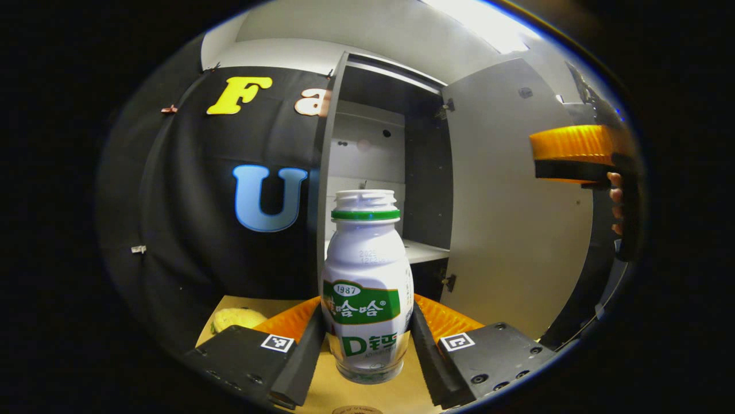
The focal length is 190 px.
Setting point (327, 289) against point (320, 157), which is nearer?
point (327, 289)

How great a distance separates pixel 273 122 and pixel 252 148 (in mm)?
173

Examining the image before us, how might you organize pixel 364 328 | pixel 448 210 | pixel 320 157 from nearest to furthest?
1. pixel 364 328
2. pixel 320 157
3. pixel 448 210

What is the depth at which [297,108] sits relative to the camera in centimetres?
74.1

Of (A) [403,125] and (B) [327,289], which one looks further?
(A) [403,125]

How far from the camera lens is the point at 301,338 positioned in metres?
0.07

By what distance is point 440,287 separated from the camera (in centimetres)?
48.0

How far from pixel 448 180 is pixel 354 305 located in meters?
0.51

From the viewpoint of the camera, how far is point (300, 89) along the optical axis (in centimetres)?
74.7

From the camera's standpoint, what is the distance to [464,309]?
1.224ft

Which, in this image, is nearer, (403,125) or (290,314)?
(290,314)

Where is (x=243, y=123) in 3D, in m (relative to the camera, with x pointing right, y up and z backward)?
(-0.554, 0.442, -0.609)

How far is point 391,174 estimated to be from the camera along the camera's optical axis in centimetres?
70.5

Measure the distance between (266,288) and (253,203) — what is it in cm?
41.8

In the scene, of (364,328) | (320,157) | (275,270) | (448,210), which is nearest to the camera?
(364,328)

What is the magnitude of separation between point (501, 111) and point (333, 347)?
0.54m

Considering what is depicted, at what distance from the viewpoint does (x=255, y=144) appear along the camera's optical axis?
2.104 ft

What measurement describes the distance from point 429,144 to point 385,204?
0.58 m

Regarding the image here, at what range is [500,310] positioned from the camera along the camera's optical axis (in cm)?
27.5

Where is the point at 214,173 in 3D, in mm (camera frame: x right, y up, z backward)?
(-628, 169, -556)

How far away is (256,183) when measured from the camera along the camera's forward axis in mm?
647

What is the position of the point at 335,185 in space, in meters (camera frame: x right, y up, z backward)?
(-0.108, 0.094, -0.625)

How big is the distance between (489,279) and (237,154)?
38.68 inches
